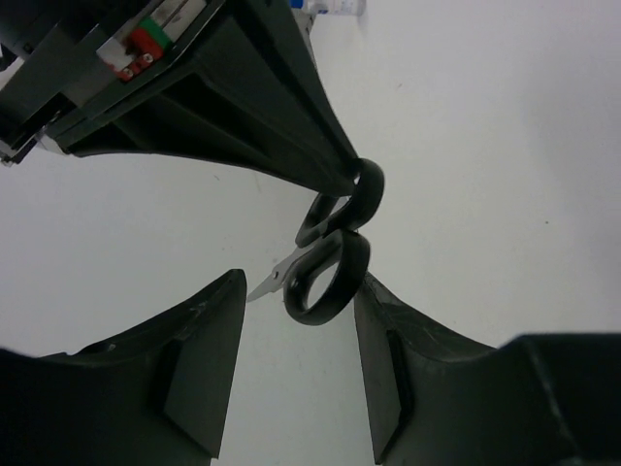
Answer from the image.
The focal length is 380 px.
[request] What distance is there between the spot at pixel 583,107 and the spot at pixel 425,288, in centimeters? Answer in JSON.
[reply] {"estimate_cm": 26.8}
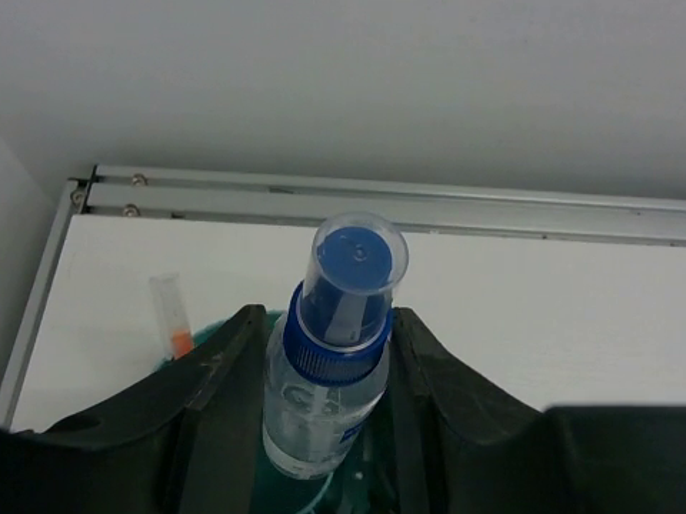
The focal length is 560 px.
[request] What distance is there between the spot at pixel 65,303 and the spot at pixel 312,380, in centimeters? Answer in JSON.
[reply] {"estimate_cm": 33.5}
